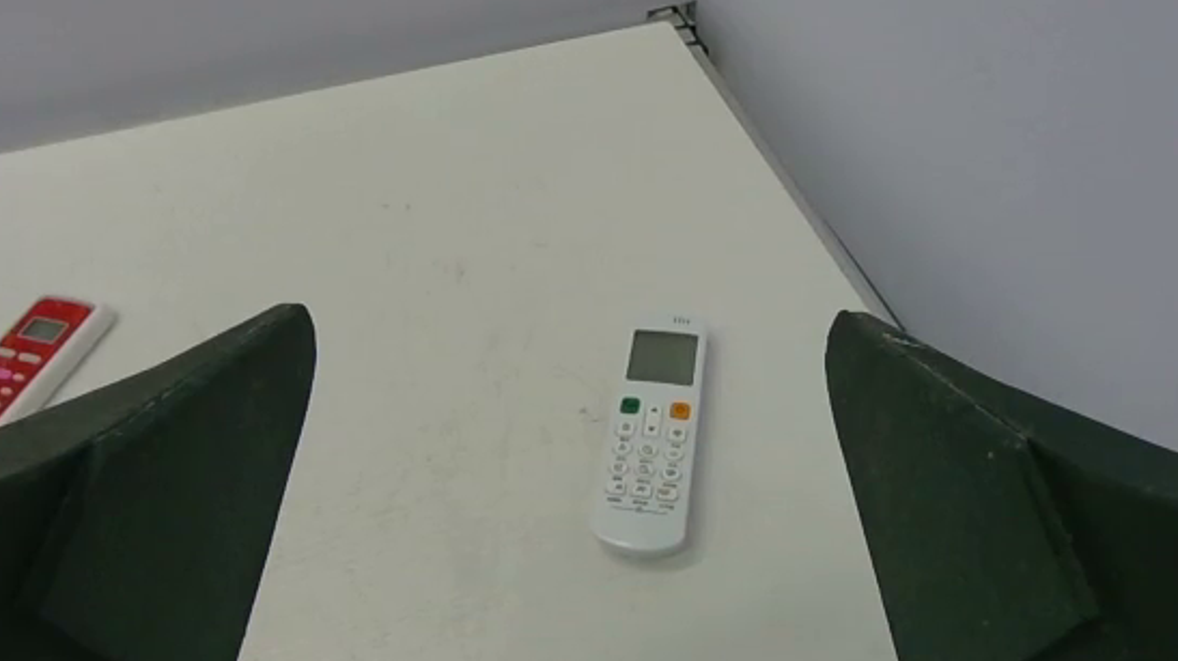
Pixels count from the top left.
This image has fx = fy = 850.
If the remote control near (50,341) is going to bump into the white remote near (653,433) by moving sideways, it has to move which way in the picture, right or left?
right
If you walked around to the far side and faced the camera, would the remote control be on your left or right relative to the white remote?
right
